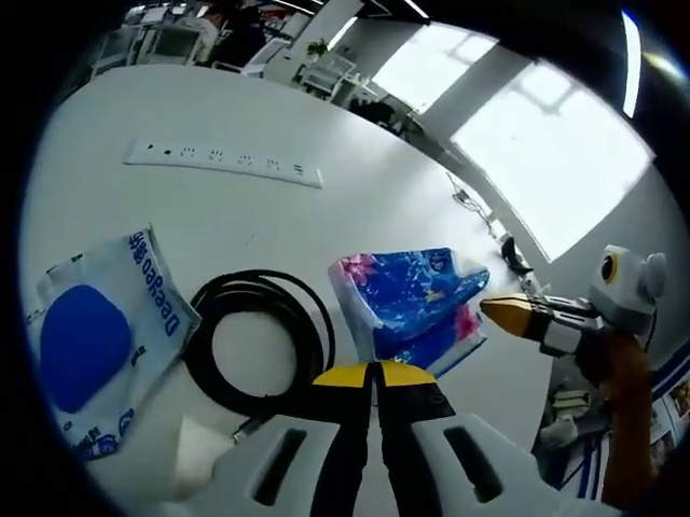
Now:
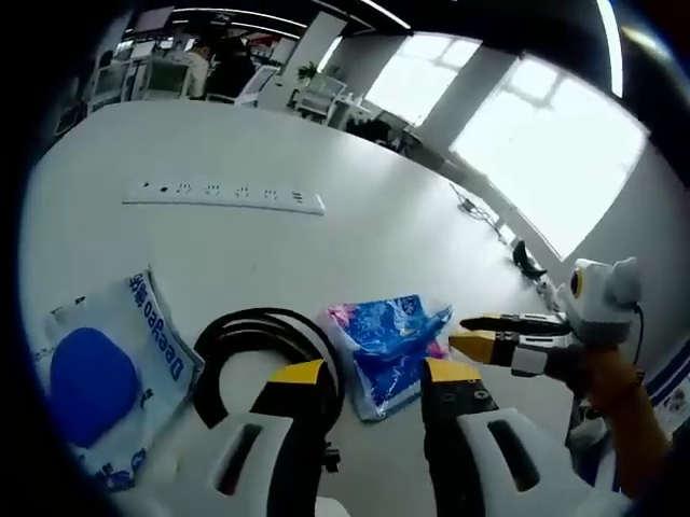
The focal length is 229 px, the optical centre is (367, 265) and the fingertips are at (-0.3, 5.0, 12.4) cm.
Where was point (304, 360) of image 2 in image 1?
[296, 323]
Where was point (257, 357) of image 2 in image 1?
[250, 317]
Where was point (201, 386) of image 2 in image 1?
[194, 344]
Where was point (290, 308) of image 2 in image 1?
[286, 271]
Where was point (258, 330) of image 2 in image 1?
[251, 291]
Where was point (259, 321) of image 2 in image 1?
[253, 283]
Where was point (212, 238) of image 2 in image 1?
[214, 202]
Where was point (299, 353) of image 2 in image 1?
[290, 315]
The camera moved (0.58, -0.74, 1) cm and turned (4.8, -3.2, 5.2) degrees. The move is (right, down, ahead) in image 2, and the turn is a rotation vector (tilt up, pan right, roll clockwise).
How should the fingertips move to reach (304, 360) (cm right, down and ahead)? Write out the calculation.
In image 1: (296, 323)
Lens distortion: too large to triangulate
Estimated depth ≈ 16.0 cm
Right of the camera ≈ -4.8 cm
Down from the camera ≈ 7.2 cm
From the fingertips = (right, down, depth) - fingertips = (-4.8, 7.2, 16.0) - (-0.3, 5.0, 12.4) = (-4.5, 2.2, 3.6) cm
Between the fingers? no
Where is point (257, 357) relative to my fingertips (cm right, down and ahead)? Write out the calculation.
In image 1: (250, 317)
Lens distortion: too large to triangulate
Estimated depth ≈ 14.7 cm
Right of the camera ≈ -8.2 cm
Down from the camera ≈ 6.8 cm
From the fingertips = (right, down, depth) - fingertips = (-8.2, 6.8, 14.7) - (-0.3, 5.0, 12.4) = (-7.9, 1.8, 2.3) cm
Between the fingers? no
